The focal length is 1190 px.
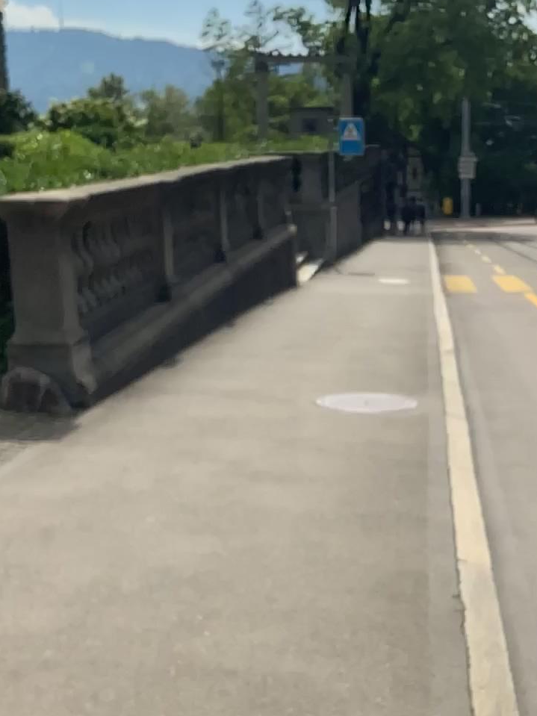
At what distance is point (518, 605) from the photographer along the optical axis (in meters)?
4.16

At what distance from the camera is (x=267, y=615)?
3.95 m

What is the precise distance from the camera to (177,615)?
394 cm

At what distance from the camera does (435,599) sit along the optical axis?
4.17m
